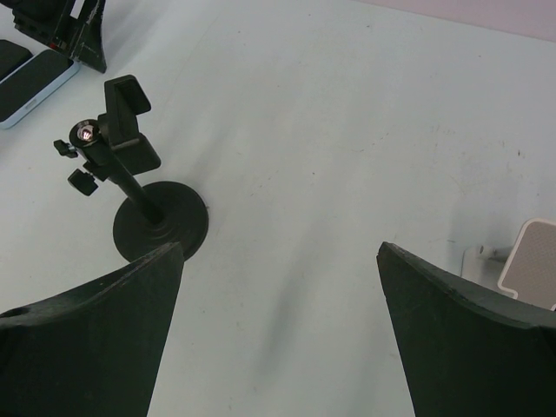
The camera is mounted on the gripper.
Approach-axis distance from fingertips to the black phone stand at pixel column 161, row 213, please. [centimetres]
16.7

how far left-right is the black phone stand at pixel column 161, row 213 relative to the hand
[centimetres] Use signs: + is right.
-14.0

